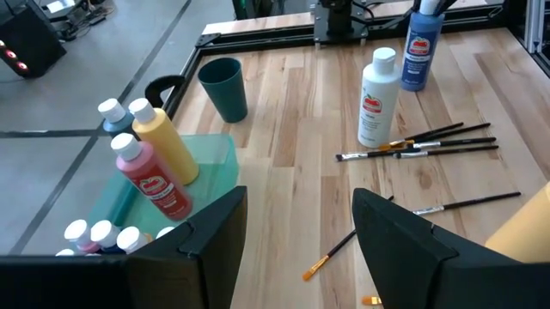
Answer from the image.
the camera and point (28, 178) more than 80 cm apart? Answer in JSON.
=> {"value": true}
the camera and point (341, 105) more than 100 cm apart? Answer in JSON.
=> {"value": false}
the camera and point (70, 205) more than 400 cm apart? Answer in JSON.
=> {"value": false}
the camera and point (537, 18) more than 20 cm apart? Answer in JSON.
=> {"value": true}
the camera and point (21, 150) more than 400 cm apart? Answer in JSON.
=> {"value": false}
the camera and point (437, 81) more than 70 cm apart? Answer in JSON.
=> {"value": false}
